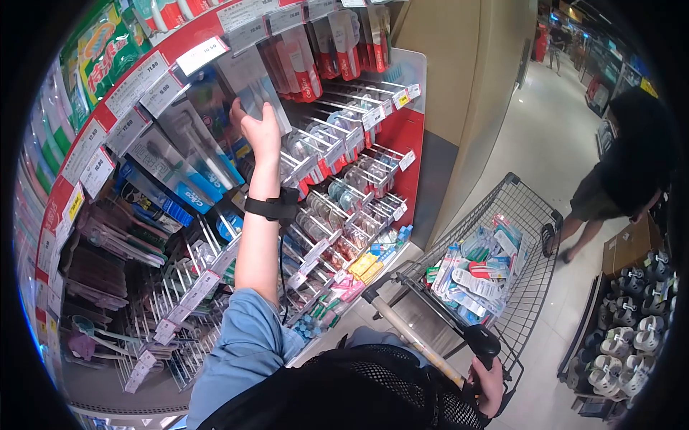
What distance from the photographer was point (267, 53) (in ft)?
1.134

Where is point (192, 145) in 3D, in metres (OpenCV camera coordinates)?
(-0.267, -0.130, 0.287)

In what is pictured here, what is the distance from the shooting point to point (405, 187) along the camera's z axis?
1030 millimetres

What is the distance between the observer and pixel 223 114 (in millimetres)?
305

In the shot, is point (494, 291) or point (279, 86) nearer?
point (279, 86)

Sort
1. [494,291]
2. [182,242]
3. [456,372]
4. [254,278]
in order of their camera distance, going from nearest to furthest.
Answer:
[254,278], [456,372], [182,242], [494,291]

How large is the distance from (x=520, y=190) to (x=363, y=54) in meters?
0.886

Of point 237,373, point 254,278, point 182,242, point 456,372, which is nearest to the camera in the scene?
point 237,373

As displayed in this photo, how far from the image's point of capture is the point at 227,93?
285 mm

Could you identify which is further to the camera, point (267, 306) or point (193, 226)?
point (193, 226)

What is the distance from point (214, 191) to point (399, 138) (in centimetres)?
67.4

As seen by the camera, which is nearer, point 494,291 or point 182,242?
point 182,242

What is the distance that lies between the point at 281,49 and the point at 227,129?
0.199m

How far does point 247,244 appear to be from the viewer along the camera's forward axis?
322mm

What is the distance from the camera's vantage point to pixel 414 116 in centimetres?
64.3

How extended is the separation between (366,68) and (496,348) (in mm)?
755

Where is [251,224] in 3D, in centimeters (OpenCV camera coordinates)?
(-15.3, 0.5, 32.1)

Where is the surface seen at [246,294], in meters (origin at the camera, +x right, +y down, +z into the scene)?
(-0.151, 0.107, 0.285)

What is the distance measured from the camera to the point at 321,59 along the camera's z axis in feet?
1.535

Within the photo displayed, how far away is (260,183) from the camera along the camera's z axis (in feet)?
1.032

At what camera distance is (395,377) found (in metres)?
0.235

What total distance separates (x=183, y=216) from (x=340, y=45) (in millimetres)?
515

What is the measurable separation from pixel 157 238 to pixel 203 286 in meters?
0.150
